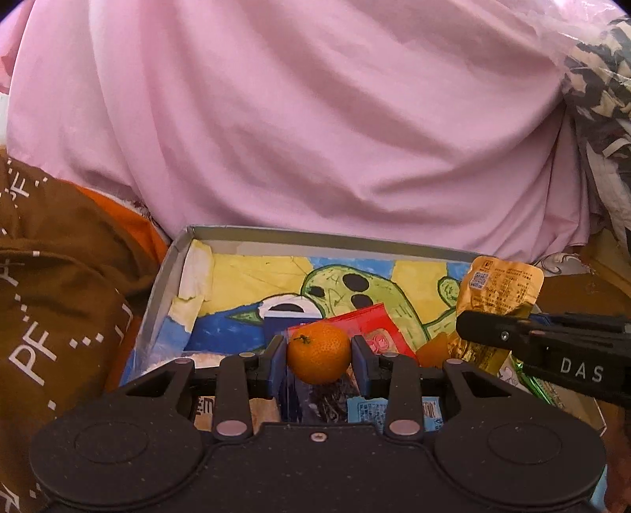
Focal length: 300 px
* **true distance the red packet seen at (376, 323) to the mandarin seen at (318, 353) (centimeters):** 8.7
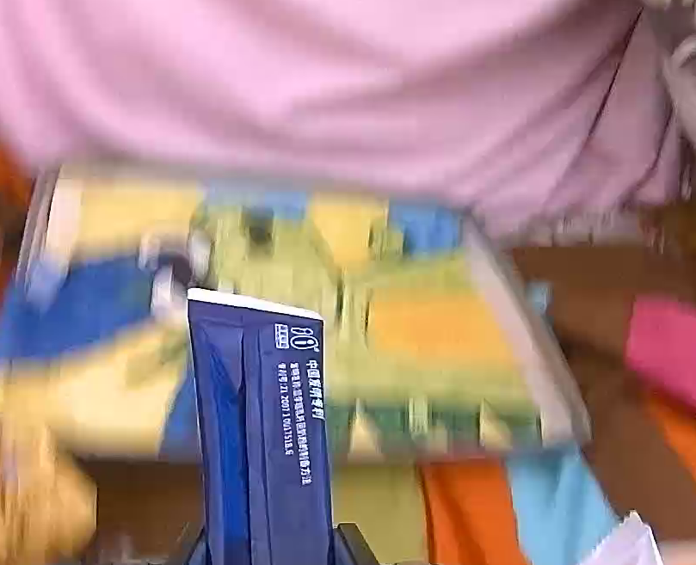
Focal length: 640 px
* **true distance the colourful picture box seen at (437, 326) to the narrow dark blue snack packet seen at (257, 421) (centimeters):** 33.1
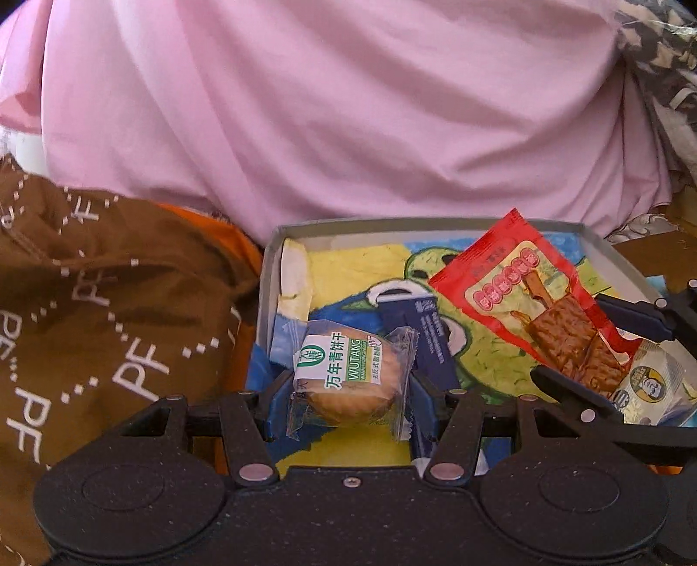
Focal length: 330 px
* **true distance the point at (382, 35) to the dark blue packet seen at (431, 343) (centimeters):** 28.4
